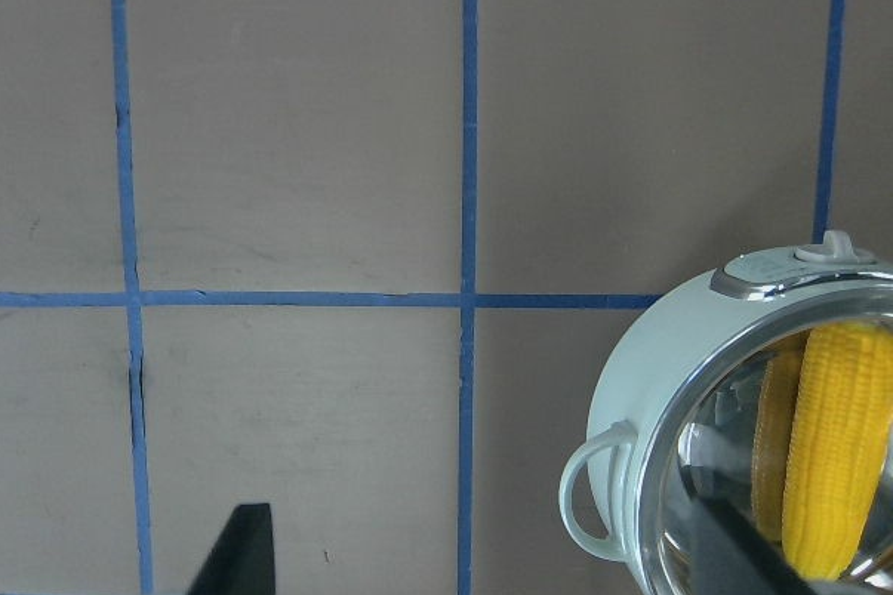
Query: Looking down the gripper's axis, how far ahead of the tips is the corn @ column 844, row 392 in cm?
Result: Around 22.4 centimeters.
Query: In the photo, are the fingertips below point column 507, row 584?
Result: No.
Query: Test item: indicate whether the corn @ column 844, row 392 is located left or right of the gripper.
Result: Right.
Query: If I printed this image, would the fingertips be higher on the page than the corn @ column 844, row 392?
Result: No.
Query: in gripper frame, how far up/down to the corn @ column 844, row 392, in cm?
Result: Down: 3.6 centimeters.
